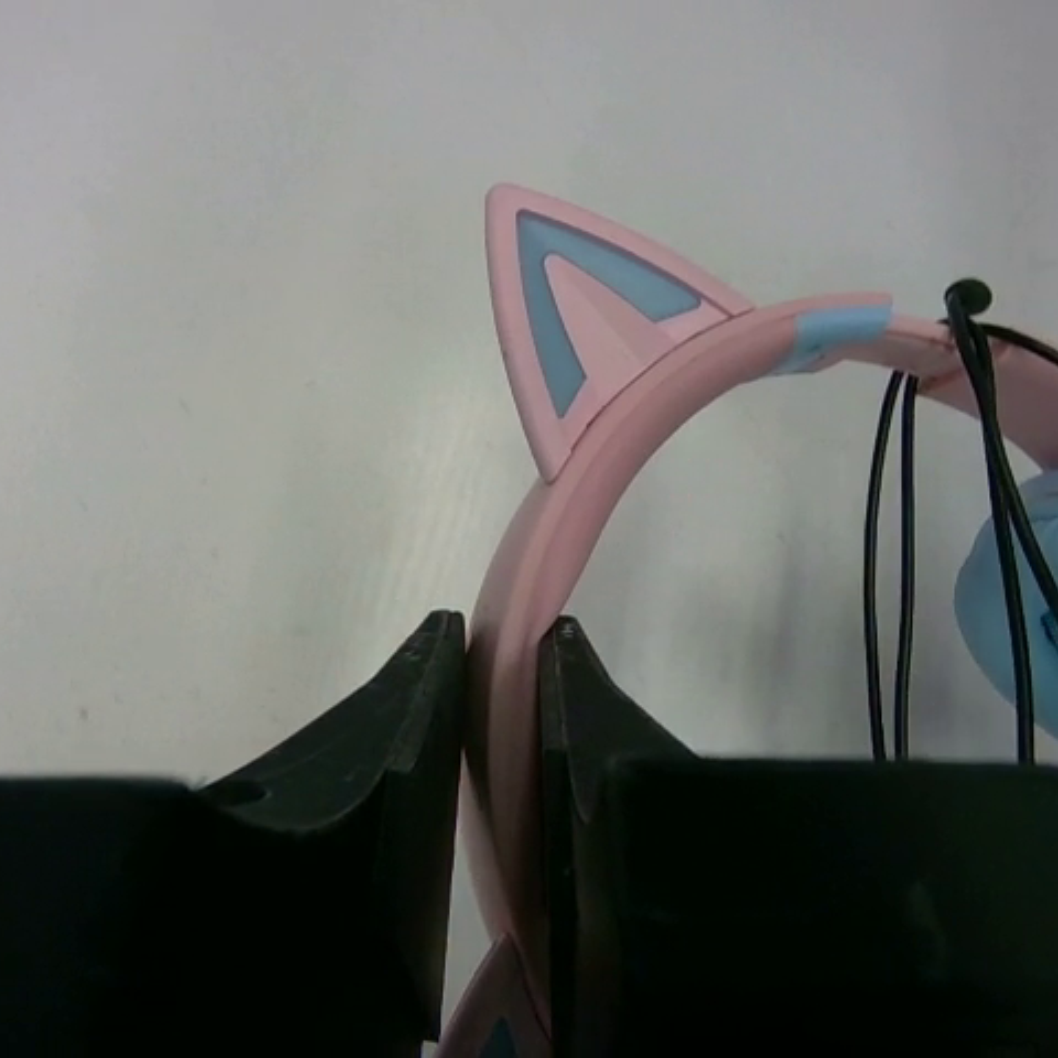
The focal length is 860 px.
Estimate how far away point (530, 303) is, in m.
0.142
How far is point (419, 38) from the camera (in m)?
0.349
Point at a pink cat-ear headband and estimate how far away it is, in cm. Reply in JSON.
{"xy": [624, 340], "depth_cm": 14.6}
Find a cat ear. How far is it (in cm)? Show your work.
Pixel: (596, 303)
Endpoints: (488, 205), (634, 376)
Span in pixels = √((634 − 488)² + (376 − 205)²) = 225 px
True span ≈ 3.7 cm
Depth = focal length × true span / span in pixels = 860 × 3.7 / 225 = 14.1 cm
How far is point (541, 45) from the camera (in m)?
0.353
